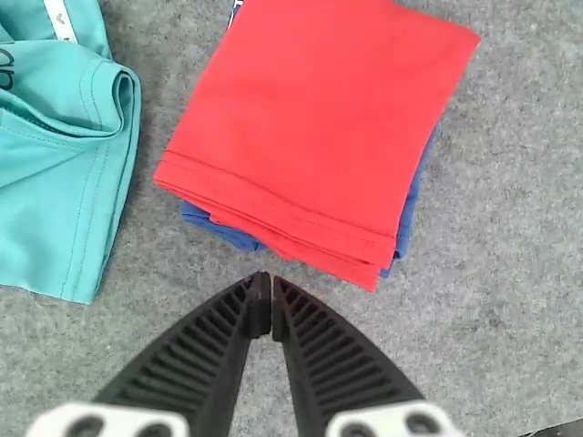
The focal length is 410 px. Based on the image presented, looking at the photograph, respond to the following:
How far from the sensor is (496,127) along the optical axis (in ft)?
1.008

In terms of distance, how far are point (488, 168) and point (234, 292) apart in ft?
0.833

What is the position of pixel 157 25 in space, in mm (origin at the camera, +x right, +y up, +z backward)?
(-82, 119, -258)

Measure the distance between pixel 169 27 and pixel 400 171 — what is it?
0.168 metres

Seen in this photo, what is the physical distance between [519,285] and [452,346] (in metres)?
0.071

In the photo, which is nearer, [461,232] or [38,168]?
[38,168]

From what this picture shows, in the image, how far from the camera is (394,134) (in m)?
0.233

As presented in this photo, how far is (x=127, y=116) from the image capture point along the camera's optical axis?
249mm

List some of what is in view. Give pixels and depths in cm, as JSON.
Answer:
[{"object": "folded blue shirt", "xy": [214, 228], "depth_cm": 25.2}]

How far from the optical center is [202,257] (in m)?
0.273

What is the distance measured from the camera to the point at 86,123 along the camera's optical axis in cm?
24.1

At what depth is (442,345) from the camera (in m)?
0.310

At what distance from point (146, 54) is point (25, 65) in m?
0.067

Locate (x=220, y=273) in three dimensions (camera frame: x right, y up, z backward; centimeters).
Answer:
(-4.5, -3.9, -27.6)

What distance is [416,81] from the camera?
23.7 cm

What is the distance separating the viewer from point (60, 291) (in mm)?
254

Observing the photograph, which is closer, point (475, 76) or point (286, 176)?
point (286, 176)
